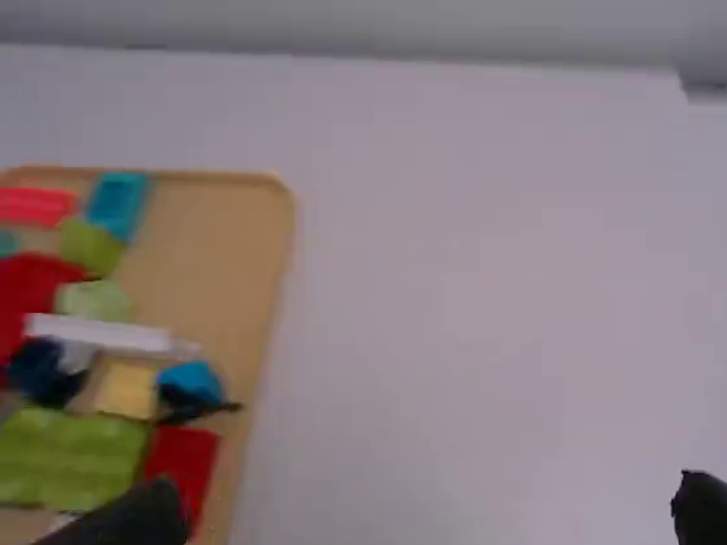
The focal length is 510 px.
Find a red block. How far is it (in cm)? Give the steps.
Pixel: (180, 468)
Edge pixels: (145, 468), (210, 484)
Size in pixels = √((210 - 145)² + (484 - 468)²) = 67 px
Physical size ≈ 4.0 cm
Depth = focal length · physical size / size in pixels = 510 · 4.0 / 67 = 30.4 cm
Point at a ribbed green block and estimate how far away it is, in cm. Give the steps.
Pixel: (72, 458)
Edge pixels: (65, 511), (77, 415)
Size in pixels = √((77 - 65)² + (511 - 415)²) = 97 px
Physical size ≈ 5.7 cm
Depth = focal length · physical size / size in pixels = 510 · 5.7 / 97 = 30.0 cm
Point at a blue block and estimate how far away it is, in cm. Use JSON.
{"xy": [117, 201], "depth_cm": 39.3}
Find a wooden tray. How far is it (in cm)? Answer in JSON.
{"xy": [244, 249], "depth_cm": 39.3}
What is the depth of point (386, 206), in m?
0.408
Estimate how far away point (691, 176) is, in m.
0.411
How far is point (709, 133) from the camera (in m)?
0.428
